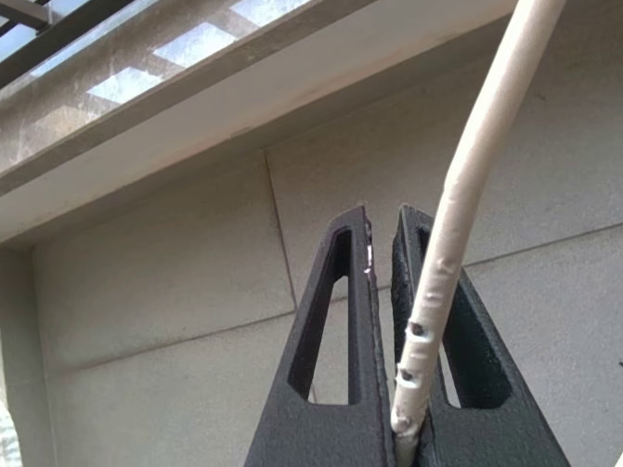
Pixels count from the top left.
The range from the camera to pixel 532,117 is 71 centimetres.
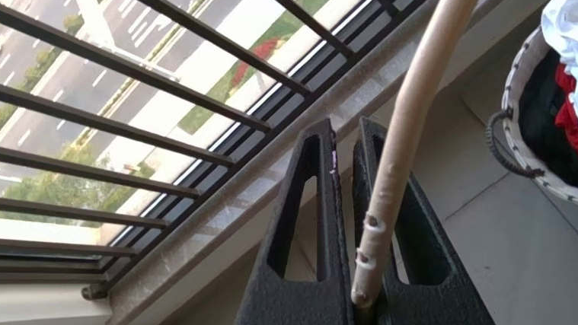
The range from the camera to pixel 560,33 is 78 centimetres.
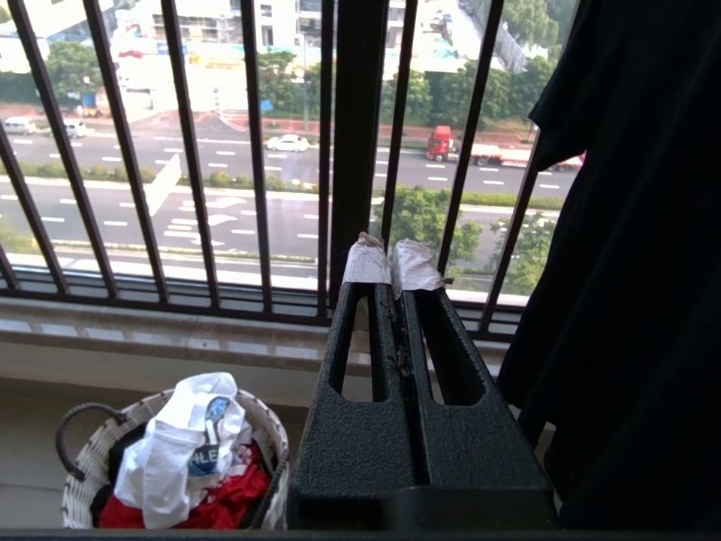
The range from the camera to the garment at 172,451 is 72 centimetres.
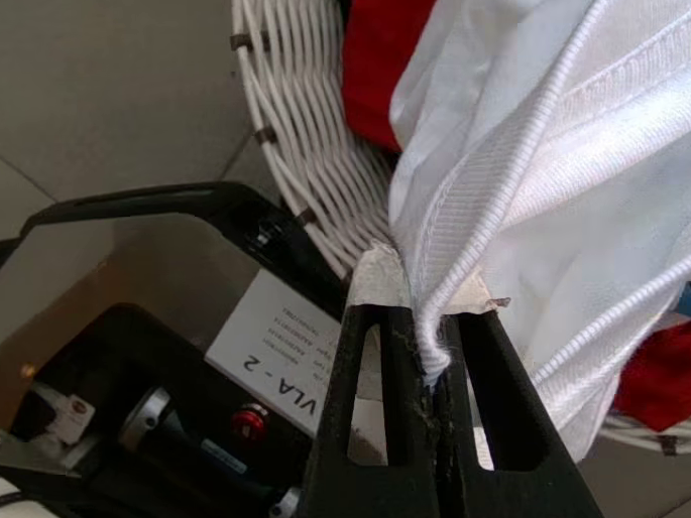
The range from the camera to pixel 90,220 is 47 centimetres.
